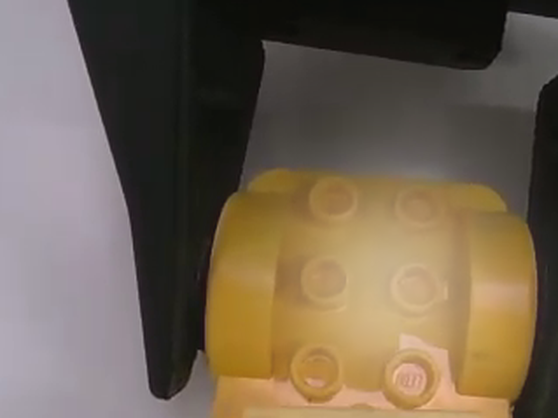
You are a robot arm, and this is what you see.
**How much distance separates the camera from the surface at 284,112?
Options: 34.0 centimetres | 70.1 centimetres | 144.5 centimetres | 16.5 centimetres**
16.5 centimetres

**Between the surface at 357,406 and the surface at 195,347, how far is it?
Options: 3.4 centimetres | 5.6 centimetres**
3.4 centimetres

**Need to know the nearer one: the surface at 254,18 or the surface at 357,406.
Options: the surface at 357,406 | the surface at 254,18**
the surface at 357,406

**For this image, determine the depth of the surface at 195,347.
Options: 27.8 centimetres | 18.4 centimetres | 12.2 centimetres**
12.2 centimetres

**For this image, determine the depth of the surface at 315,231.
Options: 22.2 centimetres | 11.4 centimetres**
11.4 centimetres

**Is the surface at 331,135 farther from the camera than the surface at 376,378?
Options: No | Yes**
Yes

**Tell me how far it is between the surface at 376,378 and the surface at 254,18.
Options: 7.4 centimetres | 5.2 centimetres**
7.4 centimetres

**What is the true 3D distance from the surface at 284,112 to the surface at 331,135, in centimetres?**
1.3 centimetres

